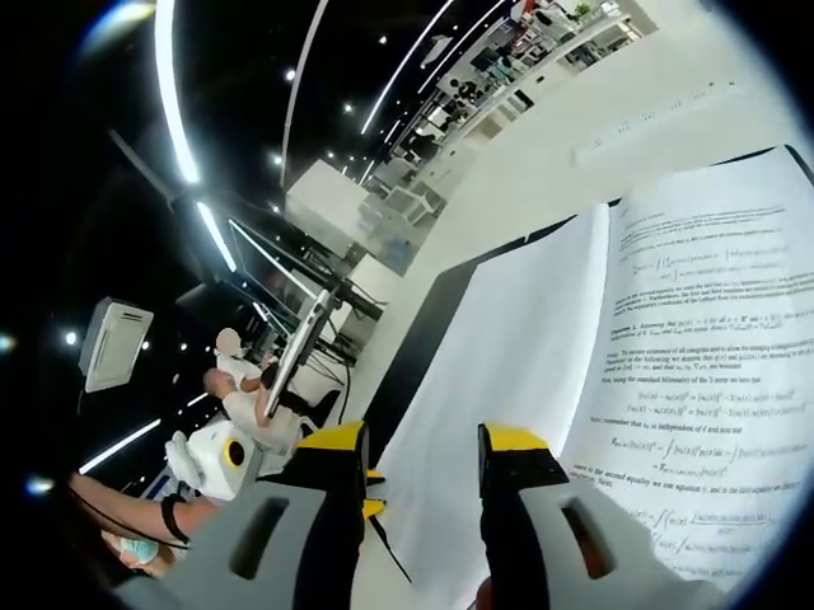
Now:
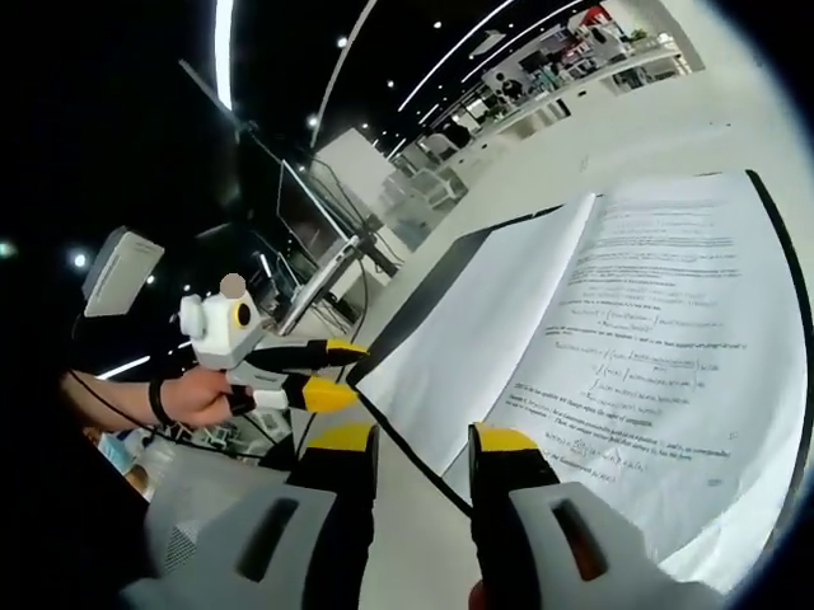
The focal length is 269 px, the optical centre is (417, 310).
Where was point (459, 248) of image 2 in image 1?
[444, 286]
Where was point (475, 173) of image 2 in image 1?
[448, 184]
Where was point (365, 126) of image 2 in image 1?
[331, 155]
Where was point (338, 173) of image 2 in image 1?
[313, 207]
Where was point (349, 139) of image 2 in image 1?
[317, 171]
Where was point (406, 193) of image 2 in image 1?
[383, 215]
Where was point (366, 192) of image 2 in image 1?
[344, 221]
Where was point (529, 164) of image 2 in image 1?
[505, 167]
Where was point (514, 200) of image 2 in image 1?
[497, 216]
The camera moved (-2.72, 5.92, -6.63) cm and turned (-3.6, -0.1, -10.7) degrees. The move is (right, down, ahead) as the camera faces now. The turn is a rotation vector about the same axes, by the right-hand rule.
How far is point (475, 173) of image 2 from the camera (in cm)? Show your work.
Match in image 1: (448, 184)
Lens distortion: too large to triangulate
Depth by eye ≈ 249.3 cm
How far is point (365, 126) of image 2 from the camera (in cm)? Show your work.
Match in image 1: (331, 155)
Lens distortion: too large to triangulate
Depth by eye ≈ 404.1 cm
